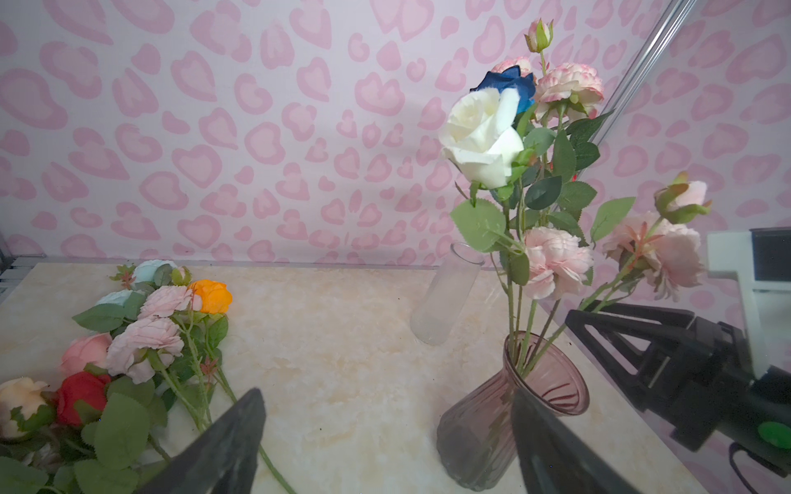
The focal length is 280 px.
If you cut the picture in two and binned the half with the pink peony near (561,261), which half, right or left, did you bin? Answer: Right
In which direction, right or left, would the orange rose near (215,295) travel across the frame if it were taken away from the middle? Answer: Left
If you sort the orange rose near (215,295) and the pink peony by x ascending, which is at index 0, the orange rose near (215,295) or the pink peony? Answer: The orange rose
In a nearest-first ordering of the white rose near (479,138) and the orange rose near (215,295) by distance from the camera, would placing the orange rose near (215,295) second be correct or wrong? Answer: Correct
